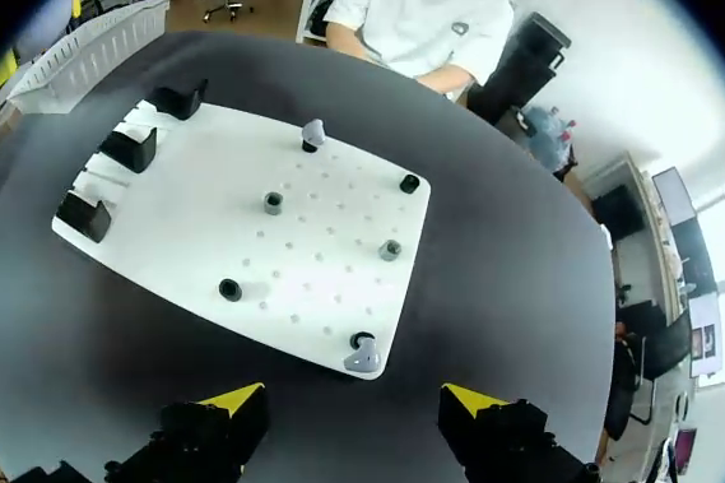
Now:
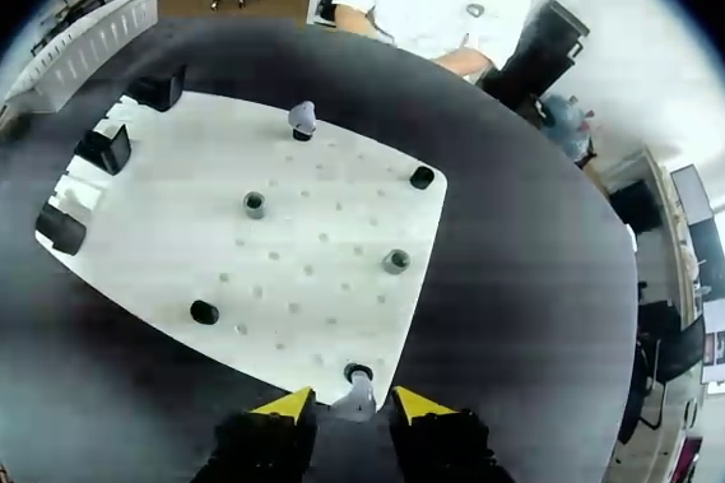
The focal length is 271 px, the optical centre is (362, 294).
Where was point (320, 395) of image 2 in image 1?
[329, 362]
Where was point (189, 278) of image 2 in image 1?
[214, 263]
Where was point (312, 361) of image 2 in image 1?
[322, 332]
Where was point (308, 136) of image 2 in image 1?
[316, 149]
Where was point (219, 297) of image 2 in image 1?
[242, 278]
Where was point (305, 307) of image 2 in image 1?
[315, 287]
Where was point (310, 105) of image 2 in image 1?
[319, 122]
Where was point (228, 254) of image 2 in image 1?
[250, 243]
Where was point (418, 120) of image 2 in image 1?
[406, 135]
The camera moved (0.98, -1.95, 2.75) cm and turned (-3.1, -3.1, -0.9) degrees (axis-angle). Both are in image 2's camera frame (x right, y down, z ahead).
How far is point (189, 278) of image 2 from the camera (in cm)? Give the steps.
In image 1: (214, 263)
Lens distortion: too large to triangulate
Estimated depth ≈ 11.9 cm
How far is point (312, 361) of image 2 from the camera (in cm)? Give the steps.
In image 1: (322, 332)
Lens distortion: small
Without the rotation = (322, 332) rotated by (3.1, 3.1, 0.9) degrees = (337, 316)
Disparity in y = 316 - 361 = -45 px
Pixels from centre = 316 - 294 = 22 px
Depth = (focal length * move down - pixels from centre * move ahead) / disparity = (271 * (-1.95) - 22 * 2.75) / (-45) = (-528.45 - 60.5) / (-45) = -588.95 / (-45) = 13.1 cm
